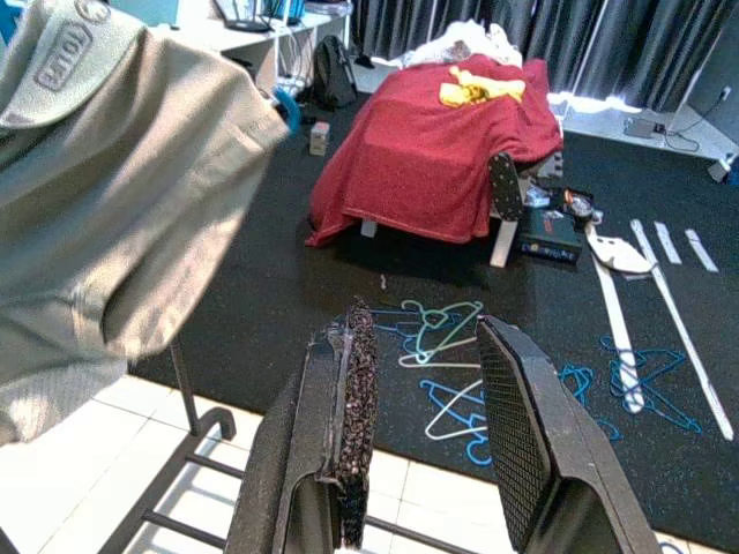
farther target (the spot at (540, 172), the spot at (632, 286))	spot at (632, 286)
farther from lens, the spot at (455, 185) or the spot at (16, 485)	spot at (455, 185)
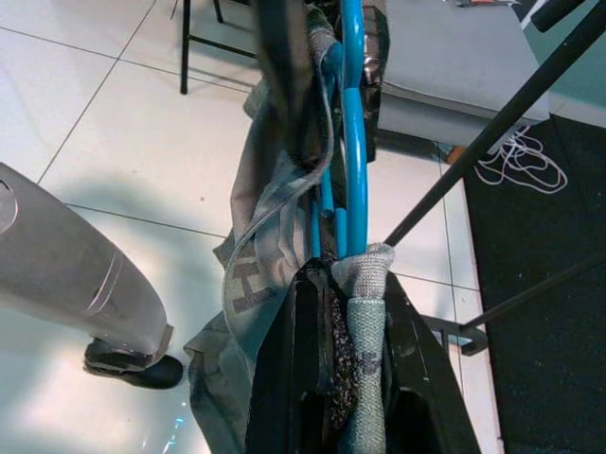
farther target (the spot at (307, 403), the spot at (467, 112))	spot at (467, 112)
farther from lens, the spot at (498, 356) or the spot at (331, 347)	spot at (498, 356)
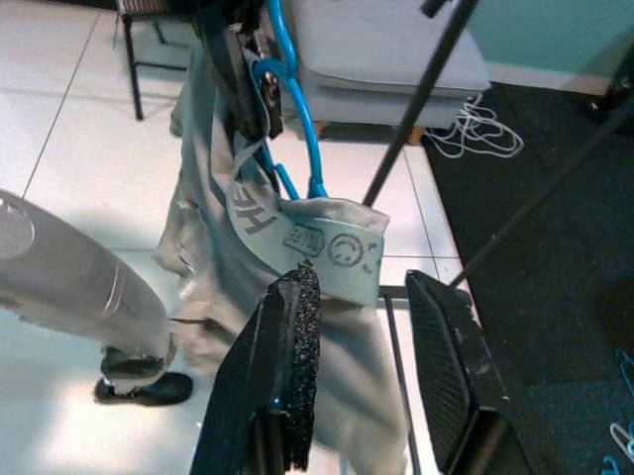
farther target (the spot at (58, 321), the spot at (437, 409))	spot at (58, 321)
farther from lens, the spot at (448, 453) or the spot at (611, 384)	spot at (611, 384)
